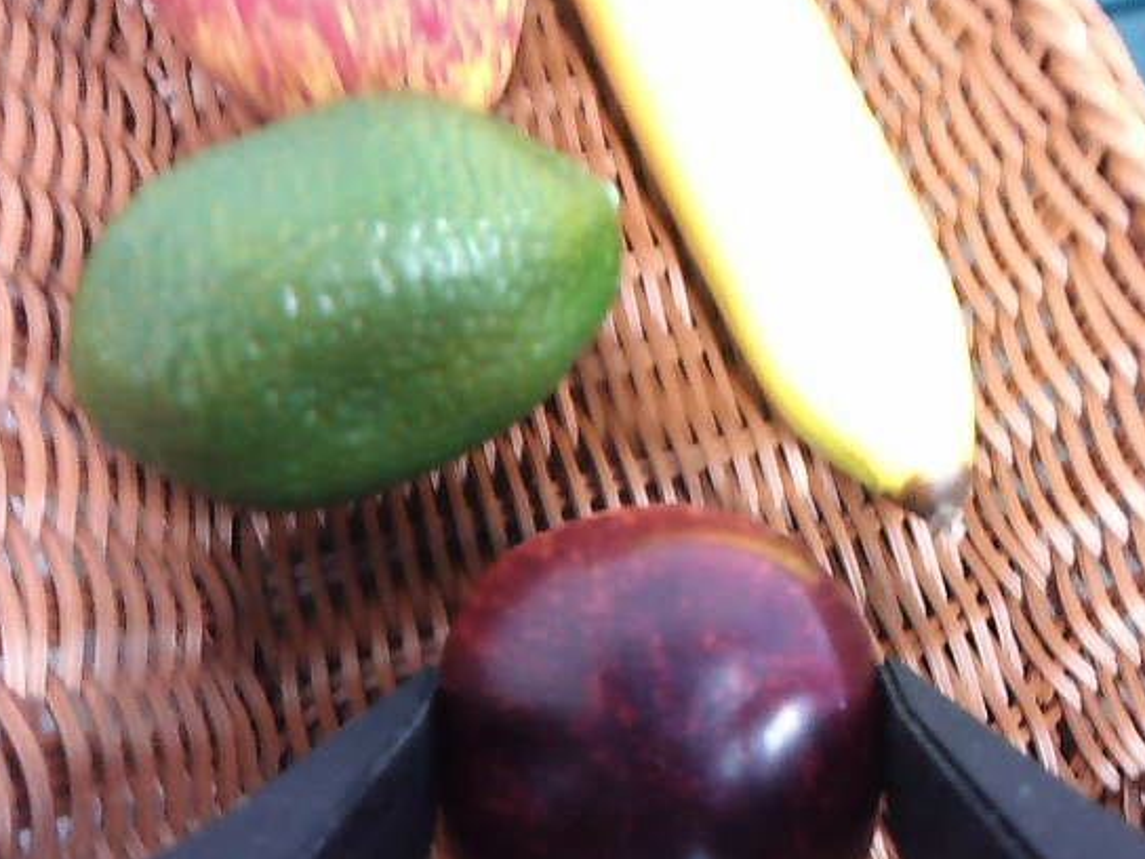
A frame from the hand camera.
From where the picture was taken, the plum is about 98 mm away.
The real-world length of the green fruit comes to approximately 88 mm.
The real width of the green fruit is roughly 56 mm.
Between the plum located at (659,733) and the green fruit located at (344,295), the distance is 77 mm.
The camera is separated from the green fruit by 134 mm.
